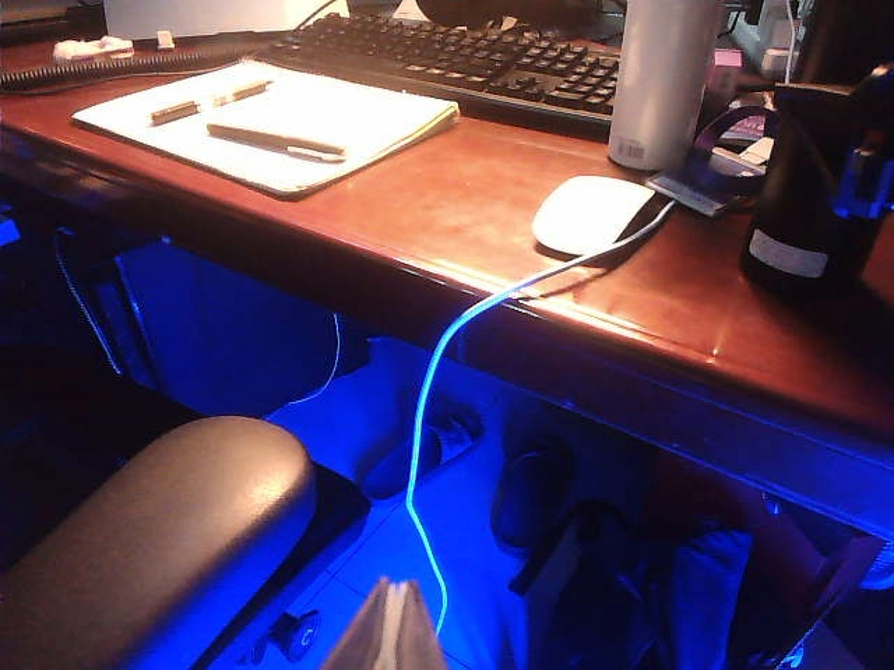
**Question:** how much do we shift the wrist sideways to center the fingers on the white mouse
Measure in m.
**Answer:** right: 0.088

